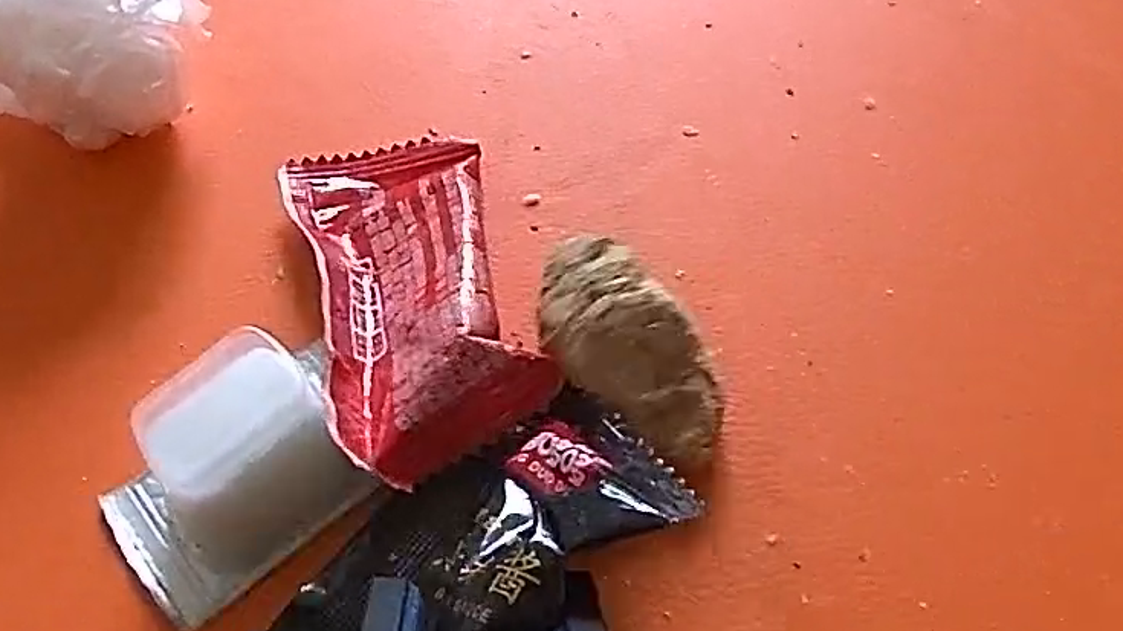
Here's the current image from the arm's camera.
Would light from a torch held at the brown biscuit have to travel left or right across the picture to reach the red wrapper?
left
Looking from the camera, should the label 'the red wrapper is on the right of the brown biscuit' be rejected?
yes
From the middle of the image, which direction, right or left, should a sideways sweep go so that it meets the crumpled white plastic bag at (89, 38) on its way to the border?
left
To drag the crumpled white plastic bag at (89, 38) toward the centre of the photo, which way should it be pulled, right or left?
right
